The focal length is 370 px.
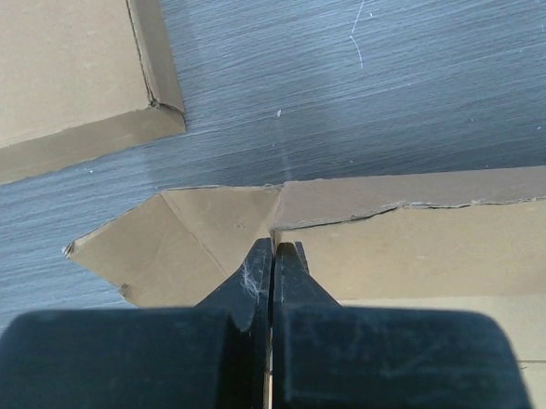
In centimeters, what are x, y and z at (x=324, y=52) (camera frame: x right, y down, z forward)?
(4.4, -13.0, 30.9)

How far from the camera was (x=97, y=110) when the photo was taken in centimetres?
27.3

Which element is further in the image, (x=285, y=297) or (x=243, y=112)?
(x=243, y=112)

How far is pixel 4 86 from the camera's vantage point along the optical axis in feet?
0.92

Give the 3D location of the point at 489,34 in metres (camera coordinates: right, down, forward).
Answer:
(0.177, -0.139, 0.293)

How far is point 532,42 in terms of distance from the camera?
11.43 inches

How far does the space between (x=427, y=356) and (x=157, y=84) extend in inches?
11.02

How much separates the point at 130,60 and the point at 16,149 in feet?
0.40

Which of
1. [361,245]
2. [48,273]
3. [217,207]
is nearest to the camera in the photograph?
[217,207]

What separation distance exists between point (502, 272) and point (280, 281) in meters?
0.20

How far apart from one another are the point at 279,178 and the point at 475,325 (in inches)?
11.50

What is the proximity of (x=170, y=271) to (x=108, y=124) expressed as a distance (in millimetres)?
141

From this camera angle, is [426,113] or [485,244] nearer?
[485,244]

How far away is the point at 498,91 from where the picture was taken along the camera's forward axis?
0.30 metres

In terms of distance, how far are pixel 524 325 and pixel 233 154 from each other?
261 millimetres

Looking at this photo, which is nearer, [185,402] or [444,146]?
[185,402]

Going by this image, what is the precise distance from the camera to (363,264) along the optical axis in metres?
0.22

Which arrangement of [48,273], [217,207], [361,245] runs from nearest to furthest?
[217,207] → [361,245] → [48,273]

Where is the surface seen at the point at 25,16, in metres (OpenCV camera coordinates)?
(-0.188, -0.143, 0.274)

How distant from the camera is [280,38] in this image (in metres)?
0.31

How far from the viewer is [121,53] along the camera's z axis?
26.7 cm

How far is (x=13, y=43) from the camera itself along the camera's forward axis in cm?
27.7

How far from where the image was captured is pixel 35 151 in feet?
0.99
